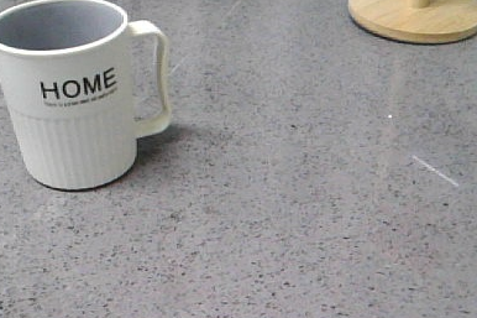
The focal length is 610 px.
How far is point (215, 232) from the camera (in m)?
0.36
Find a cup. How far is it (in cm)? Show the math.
Location: (51, 40)
Edge pixels: (9, 110), (167, 61)
Size in the image = √((167 − 9)² + (110 − 61)²) = 165 px
Real size ≈ 10.6 cm
Depth = focal length × real size ÷ size in the image = 610 × 10.6 ÷ 165 = 39.2 cm
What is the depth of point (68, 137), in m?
0.36
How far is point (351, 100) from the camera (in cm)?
47.7
